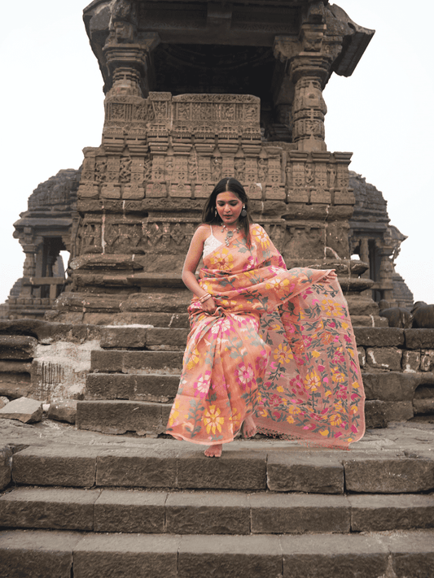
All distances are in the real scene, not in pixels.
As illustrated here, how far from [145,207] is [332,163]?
9.19 ft

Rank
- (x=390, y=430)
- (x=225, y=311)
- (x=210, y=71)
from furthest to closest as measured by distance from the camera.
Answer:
(x=210, y=71), (x=390, y=430), (x=225, y=311)

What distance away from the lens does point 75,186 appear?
16.2m

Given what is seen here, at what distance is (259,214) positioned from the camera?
621 centimetres

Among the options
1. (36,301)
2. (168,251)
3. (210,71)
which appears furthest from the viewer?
(36,301)

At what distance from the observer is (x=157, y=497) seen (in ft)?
7.38

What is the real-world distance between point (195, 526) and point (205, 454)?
0.35 metres

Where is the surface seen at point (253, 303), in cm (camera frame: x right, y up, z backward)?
(21, -9, -256)

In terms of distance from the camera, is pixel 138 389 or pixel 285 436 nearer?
pixel 285 436

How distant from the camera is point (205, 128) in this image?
629 centimetres

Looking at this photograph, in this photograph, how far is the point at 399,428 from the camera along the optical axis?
3.55 metres

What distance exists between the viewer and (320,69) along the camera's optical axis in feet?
23.1

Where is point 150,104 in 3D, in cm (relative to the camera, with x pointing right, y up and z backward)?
(-98, 272, -650)

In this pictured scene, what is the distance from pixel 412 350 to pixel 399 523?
2406 mm

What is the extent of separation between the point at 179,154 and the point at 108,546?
522 centimetres

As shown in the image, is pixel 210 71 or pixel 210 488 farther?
pixel 210 71

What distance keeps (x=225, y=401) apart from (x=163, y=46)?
29.2 feet

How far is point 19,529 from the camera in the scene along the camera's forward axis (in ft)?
7.16

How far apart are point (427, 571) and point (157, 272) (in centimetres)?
448

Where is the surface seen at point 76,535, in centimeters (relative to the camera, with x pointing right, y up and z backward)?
(-68, -119, -213)

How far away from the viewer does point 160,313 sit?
502cm

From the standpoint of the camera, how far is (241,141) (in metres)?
6.31

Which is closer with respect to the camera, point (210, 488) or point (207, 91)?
point (210, 488)
